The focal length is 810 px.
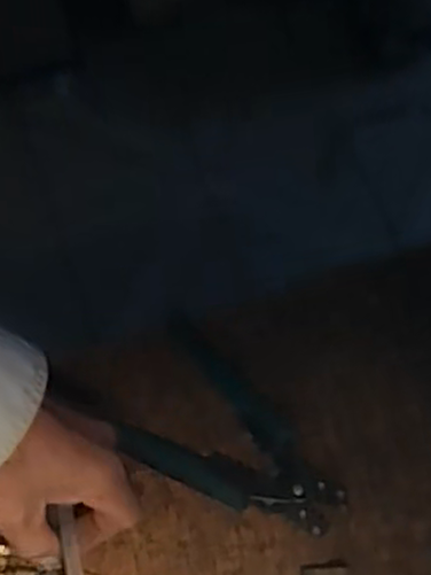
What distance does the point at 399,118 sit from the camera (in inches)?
58.03

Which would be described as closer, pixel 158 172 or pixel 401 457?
pixel 401 457

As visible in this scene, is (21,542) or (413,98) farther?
(413,98)

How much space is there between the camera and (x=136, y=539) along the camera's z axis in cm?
51.7

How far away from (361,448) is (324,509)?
0.160 feet

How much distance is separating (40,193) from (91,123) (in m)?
0.147

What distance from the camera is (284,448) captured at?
52.8 cm

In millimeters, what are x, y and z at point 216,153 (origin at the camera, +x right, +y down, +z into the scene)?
(3, -230, 1436)

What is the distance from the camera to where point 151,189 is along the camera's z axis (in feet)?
4.646

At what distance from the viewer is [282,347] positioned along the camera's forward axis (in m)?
0.568

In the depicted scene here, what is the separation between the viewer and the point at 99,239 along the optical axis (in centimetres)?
142.7

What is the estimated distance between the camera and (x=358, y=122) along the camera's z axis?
1477 millimetres

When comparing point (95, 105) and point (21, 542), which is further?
point (95, 105)

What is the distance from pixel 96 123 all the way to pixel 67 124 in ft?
0.162

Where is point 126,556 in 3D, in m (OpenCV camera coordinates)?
(-0.058, 0.173, 0.514)

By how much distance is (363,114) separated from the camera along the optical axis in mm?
1478

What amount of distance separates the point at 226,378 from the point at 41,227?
92.6 centimetres

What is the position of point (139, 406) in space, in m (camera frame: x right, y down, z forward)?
(-0.051, 0.081, 0.545)

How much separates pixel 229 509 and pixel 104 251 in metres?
0.964

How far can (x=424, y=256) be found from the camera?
1.926 feet

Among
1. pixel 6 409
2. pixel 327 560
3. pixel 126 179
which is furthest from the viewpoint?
pixel 126 179

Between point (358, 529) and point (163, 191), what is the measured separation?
38.77 inches

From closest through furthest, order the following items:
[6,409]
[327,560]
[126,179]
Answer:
[6,409] < [327,560] < [126,179]
